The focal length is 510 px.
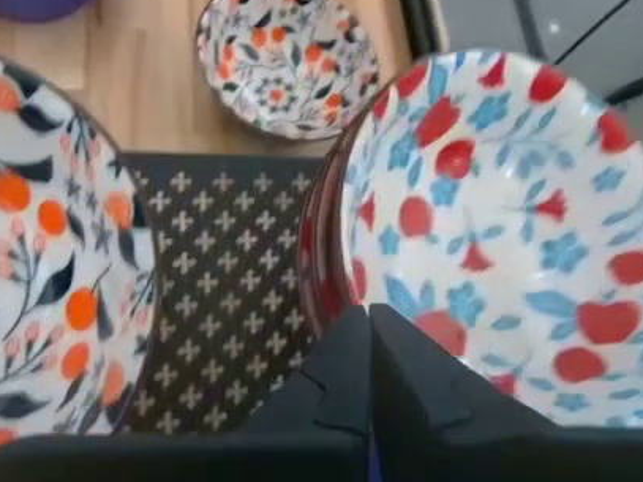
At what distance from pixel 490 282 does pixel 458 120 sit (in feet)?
0.193

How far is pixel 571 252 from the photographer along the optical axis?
184 mm

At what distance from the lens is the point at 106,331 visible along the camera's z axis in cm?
14.2

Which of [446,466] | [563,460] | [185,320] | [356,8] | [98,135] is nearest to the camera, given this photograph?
[563,460]

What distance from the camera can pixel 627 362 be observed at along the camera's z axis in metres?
0.159

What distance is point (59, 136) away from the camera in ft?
0.439

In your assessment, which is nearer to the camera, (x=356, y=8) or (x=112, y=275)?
(x=112, y=275)

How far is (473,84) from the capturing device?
16.0cm

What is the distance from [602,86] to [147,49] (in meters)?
1.926

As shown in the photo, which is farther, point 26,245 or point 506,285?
point 506,285

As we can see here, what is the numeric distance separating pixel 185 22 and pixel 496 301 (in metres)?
0.312

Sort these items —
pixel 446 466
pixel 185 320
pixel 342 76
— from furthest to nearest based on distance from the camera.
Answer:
1. pixel 342 76
2. pixel 185 320
3. pixel 446 466

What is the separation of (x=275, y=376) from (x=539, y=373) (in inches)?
3.59

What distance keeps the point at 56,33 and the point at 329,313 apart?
0.321 m

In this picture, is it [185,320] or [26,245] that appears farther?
[185,320]

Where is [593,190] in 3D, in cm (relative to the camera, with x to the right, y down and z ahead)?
(9.4, -1.8, 17.8)

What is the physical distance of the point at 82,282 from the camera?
0.497ft

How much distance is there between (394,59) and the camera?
425mm

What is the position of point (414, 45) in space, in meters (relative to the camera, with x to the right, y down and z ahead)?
(0.078, -0.164, 0.430)

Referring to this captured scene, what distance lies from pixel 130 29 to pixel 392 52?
0.205m

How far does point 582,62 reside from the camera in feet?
6.120

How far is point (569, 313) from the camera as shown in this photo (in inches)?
7.00

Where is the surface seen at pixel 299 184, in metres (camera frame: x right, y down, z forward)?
(-0.009, -0.024, 0.216)
